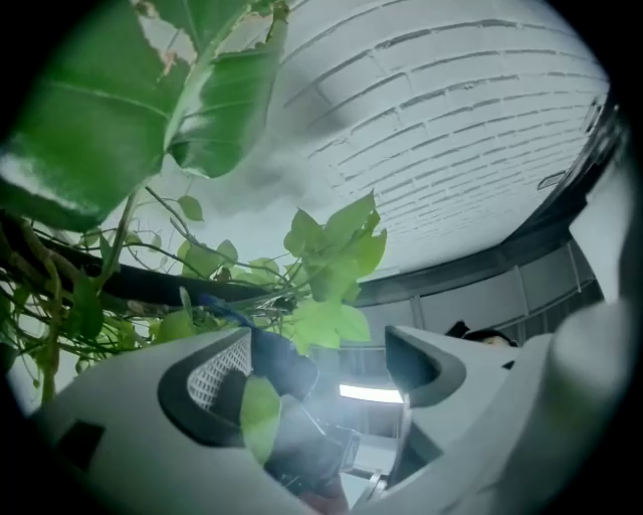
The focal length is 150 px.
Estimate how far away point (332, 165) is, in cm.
38.1
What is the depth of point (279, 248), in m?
0.850
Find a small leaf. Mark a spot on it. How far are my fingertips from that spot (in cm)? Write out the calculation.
Where the fingertips would meet: pixel (329, 327), depth ≈ 11.0 cm
Small leaf: pixel (352, 326), depth ≈ 50.4 cm
Ahead = object depth - fingertip depth = 50.4 - 11.0 = 39.4 cm
Right of the fingertips ≈ 10.7 cm
Down from the fingertips ≈ 19.0 cm
Straight-line distance = √(ahead² + right² + down²) = √(39.4² + 10.7² + 19.0²) = 45.0 cm
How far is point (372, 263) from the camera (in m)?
0.224
